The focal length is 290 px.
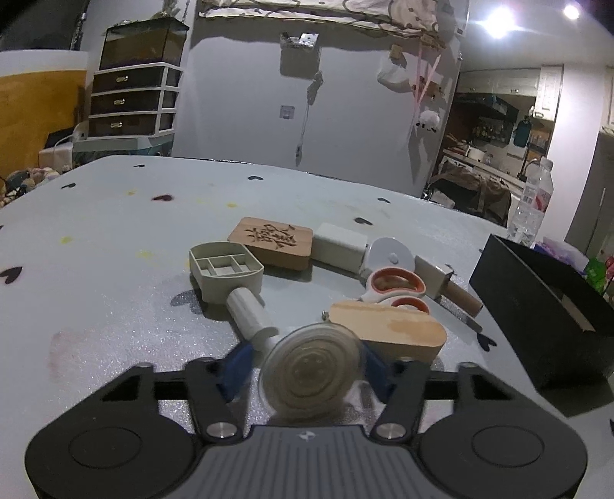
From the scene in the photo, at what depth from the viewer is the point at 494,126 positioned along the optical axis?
2323 mm

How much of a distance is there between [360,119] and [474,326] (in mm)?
1034

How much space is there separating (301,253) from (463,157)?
2891mm

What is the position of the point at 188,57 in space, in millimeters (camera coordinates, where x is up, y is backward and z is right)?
(900, -821, -477)

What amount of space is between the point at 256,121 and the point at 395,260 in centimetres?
100.7

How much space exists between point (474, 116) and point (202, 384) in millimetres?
3812

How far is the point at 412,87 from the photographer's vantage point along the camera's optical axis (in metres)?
0.908

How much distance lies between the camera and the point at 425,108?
0.949 m

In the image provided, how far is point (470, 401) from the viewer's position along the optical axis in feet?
0.222

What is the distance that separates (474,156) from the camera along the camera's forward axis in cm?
225.5

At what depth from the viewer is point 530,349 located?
0.601 ft

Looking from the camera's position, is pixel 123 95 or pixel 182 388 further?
pixel 123 95

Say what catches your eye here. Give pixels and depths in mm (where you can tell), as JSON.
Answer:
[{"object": "pale wooden block", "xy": [388, 334], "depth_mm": 170}, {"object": "grey handled mould", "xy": [226, 273]}]

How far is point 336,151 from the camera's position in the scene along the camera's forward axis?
3.547ft

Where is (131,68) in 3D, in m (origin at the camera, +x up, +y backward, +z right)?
(0.744, -0.654, -0.616)

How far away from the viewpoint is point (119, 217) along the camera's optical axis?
281mm

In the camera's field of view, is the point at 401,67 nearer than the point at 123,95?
No
